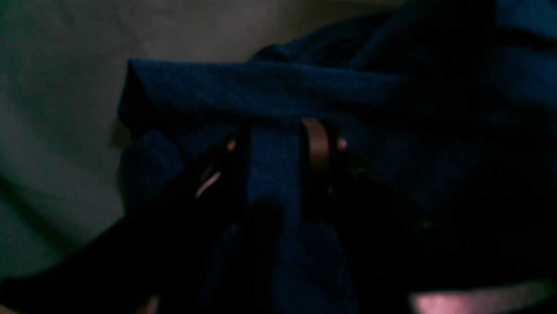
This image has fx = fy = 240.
the point at column 157, row 102 distance from lens	12.7 cm
estimated 3D distance, the point at column 76, row 74 to the point at column 400, row 140	20.9 cm
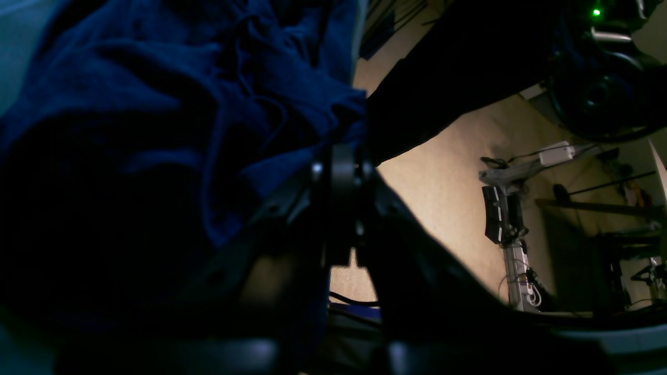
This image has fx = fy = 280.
the point at column 354, row 49 distance from lens	29.8 cm
estimated 3D distance, the point at column 546, row 205 to the point at column 354, row 49	257.5 cm
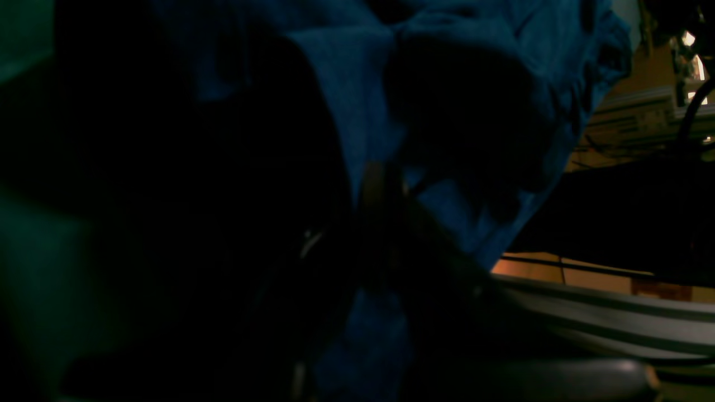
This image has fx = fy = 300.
the point at column 63, row 301 distance from lens	7.1 cm
estimated 3D distance, the point at column 702, row 323 to the point at column 75, row 267	32.3 cm
